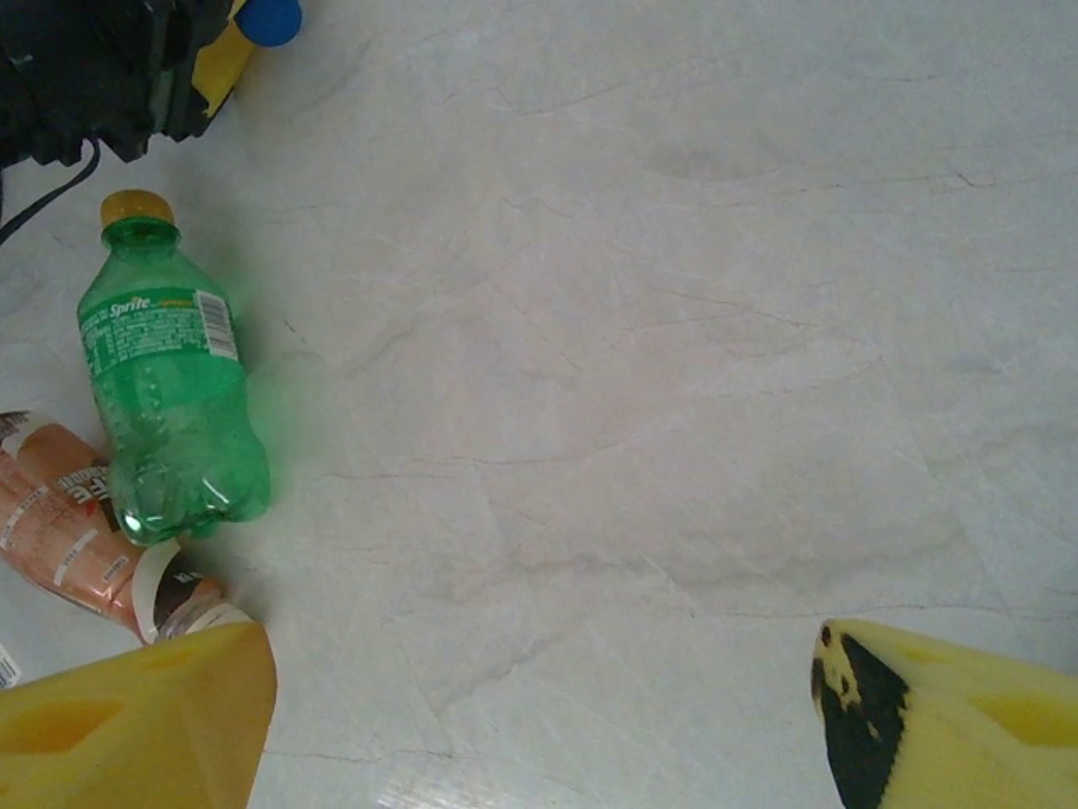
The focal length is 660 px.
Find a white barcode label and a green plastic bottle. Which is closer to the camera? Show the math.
White barcode label: pixel (214, 310), depth ≈ 29.1 cm
Green plastic bottle: pixel (189, 471), depth ≈ 26.4 cm
Compare the depths: 26.4 < 29.1
Closer: green plastic bottle
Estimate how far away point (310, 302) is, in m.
0.308
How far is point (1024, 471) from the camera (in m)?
0.199
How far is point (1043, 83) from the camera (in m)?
0.206
